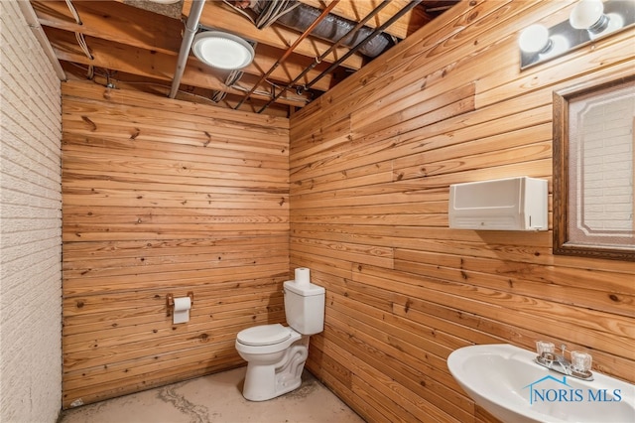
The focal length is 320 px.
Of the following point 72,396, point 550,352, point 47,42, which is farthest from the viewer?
point 72,396

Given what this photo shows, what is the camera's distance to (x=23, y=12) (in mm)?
1646

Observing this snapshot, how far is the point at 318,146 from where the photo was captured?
285 centimetres

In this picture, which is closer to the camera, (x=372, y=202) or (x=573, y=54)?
(x=573, y=54)

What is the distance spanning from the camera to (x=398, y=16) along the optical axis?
1.69 metres

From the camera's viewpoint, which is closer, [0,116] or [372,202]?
[0,116]

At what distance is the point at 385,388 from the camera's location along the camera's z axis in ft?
6.88

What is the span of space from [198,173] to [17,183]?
57.5 inches

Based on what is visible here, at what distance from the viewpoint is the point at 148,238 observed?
275 cm

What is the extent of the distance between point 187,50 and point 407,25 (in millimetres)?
1346

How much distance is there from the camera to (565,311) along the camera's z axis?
1267 mm

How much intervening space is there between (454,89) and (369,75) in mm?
754

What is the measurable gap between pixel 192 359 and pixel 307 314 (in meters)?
1.18

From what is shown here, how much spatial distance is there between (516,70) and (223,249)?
2.59 meters

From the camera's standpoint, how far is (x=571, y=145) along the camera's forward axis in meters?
1.24

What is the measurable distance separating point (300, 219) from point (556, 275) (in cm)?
219

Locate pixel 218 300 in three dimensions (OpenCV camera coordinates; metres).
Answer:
(-0.92, 0.83, 3.02)

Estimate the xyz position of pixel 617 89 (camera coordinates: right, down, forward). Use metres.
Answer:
(1.05, -0.43, 1.13)

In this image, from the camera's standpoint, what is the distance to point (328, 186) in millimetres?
2711

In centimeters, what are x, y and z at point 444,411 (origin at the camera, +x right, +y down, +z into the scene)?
(67, 106, 171)

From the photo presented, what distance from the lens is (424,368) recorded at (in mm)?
1833

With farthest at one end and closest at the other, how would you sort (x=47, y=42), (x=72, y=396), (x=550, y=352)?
(x=72, y=396) > (x=47, y=42) > (x=550, y=352)

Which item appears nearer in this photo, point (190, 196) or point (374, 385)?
point (374, 385)
